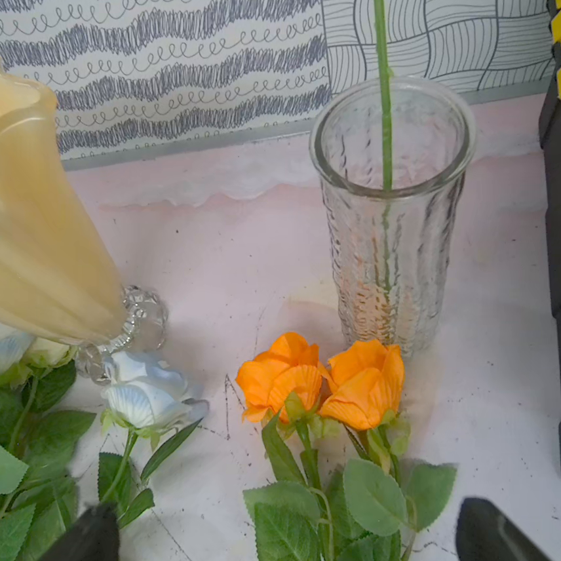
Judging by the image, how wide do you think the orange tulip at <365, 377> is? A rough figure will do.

0.05m

